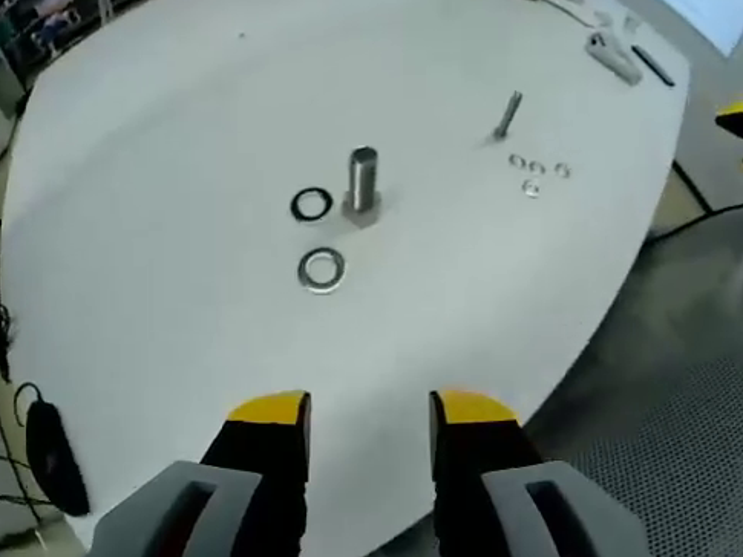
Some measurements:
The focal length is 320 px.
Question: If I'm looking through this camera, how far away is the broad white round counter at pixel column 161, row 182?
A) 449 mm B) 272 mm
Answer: B)

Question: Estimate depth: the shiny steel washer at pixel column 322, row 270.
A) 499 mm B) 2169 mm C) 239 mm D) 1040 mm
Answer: C)

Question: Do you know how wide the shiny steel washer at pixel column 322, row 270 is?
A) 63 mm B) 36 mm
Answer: B)

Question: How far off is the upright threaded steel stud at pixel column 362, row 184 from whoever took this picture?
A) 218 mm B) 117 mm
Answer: A)

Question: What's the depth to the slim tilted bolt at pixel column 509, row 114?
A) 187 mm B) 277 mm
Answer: B)

